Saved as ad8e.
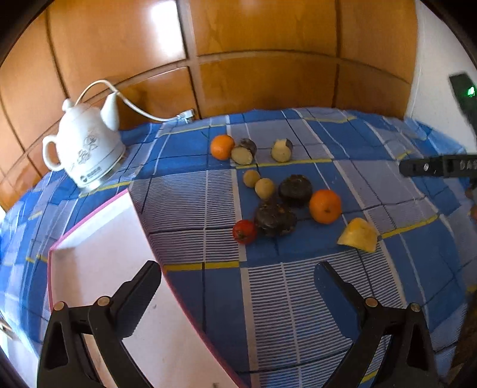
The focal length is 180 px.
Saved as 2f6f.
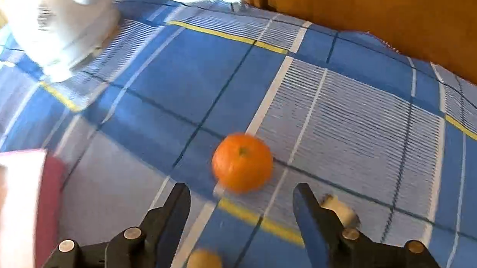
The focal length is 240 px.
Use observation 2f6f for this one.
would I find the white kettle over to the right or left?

Left.

